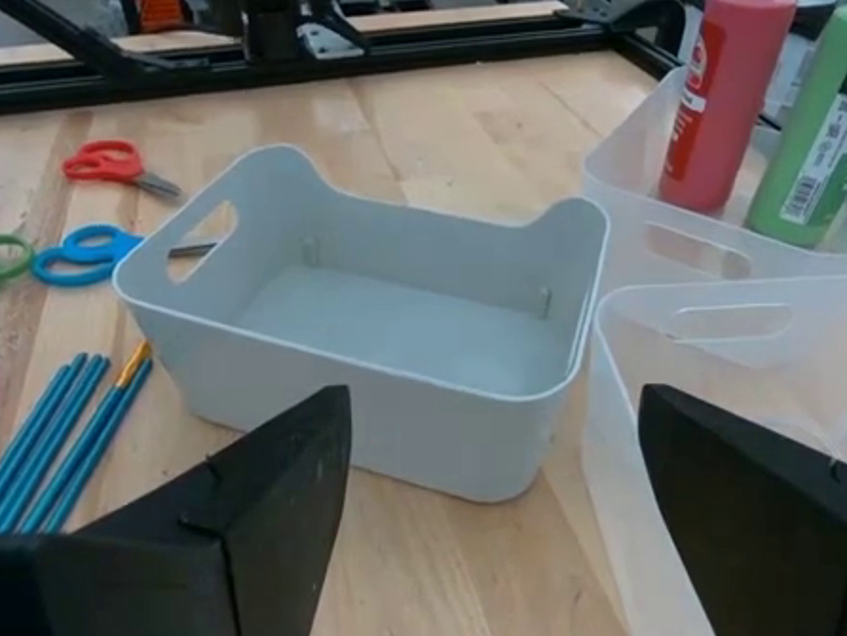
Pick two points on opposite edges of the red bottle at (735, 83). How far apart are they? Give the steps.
Actual size ≈ 4.8 cm
Opposite edges: (687, 70), (766, 92)
Size in the image = √((766 - 687)² + (92 - 70)²) = 82 px
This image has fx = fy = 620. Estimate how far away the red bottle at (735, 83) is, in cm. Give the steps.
Distance = focal length × actual size / size in the image = 620 × 4.8 / 82 = 36.3 cm
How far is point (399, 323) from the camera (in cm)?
34.8
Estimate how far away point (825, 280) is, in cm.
25.7
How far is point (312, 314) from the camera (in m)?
0.35
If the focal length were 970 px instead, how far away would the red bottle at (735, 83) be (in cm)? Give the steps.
Distance = focal length × actual size / size in the image = 970 × 4.8 / 82 = 56.8 cm
